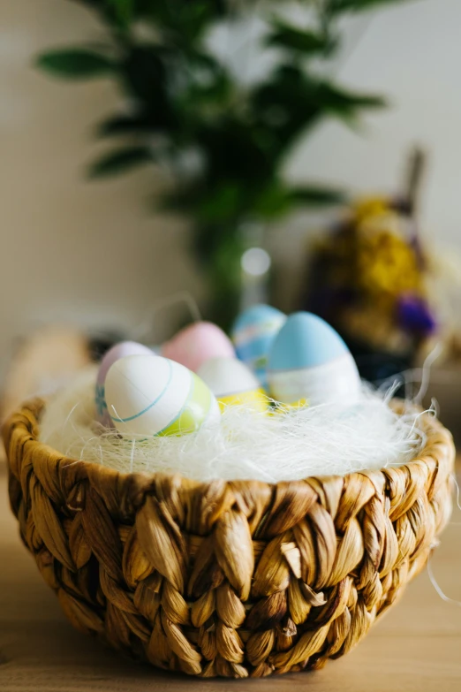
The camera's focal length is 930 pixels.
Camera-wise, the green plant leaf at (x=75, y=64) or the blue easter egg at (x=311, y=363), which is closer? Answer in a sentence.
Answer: Depth-wise, of the green plant leaf at (x=75, y=64) and the blue easter egg at (x=311, y=363), the nearer is the blue easter egg.
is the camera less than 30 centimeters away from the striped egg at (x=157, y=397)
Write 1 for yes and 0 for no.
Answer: 0
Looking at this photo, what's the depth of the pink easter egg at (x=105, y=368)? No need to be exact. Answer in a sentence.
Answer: The camera is separated from the pink easter egg at (x=105, y=368) by 47 centimeters.
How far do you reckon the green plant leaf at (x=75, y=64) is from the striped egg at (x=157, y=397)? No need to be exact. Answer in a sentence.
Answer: The 3D distance between the green plant leaf at (x=75, y=64) and the striped egg at (x=157, y=397) comes to 56 centimeters.
